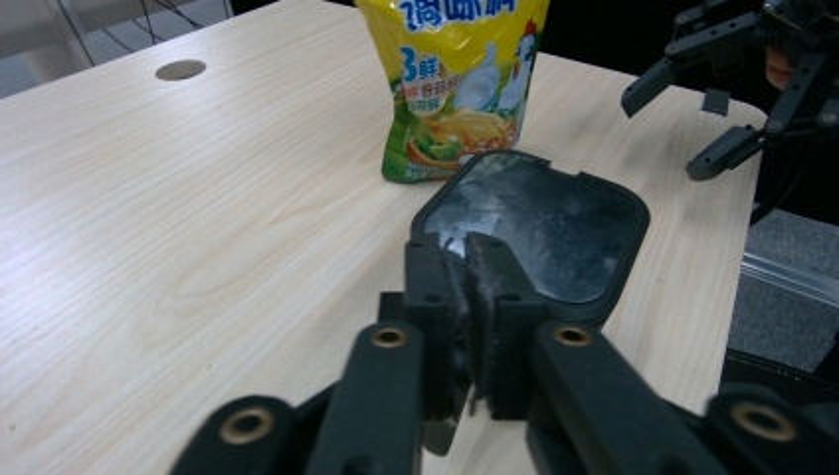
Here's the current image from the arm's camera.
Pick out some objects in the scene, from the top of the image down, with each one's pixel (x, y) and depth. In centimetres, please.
1. yellow seasoning bag: [458, 72]; 25.0 cm
2. black plastic tray: [576, 240]; 14.4 cm

